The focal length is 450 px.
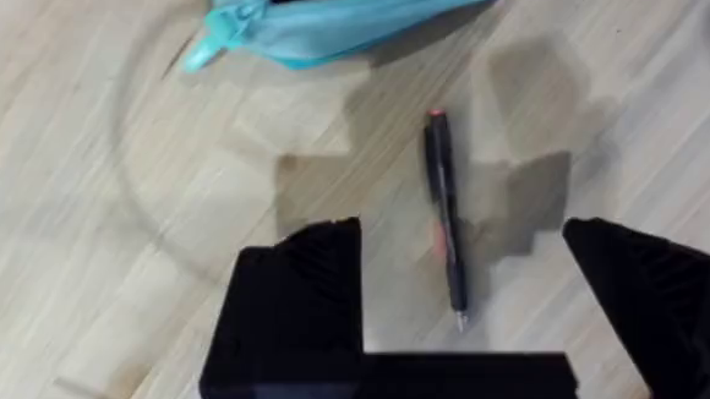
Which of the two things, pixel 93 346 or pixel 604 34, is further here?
pixel 93 346

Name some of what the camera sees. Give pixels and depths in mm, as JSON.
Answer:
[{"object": "bag", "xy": [342, 16], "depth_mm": 180}]

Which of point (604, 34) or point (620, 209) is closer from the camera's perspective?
point (604, 34)

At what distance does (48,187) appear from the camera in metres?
0.262

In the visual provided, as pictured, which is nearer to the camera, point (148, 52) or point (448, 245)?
point (148, 52)

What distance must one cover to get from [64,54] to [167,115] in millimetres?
61

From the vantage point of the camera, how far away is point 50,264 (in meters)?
0.272

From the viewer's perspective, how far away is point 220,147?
26.4 centimetres

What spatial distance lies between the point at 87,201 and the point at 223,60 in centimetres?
11.6

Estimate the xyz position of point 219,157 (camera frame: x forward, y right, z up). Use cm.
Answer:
(26.5, -8.0, 2.5)

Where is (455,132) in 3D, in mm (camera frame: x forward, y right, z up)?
(271, 62, 41)

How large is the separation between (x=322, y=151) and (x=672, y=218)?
23.8cm

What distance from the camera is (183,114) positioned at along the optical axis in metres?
0.258

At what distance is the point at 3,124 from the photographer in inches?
9.96

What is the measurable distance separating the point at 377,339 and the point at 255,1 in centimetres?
21.9

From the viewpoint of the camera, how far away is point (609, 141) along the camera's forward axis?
11.00 inches

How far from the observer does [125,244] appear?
0.895 ft

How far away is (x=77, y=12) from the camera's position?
0.797 feet
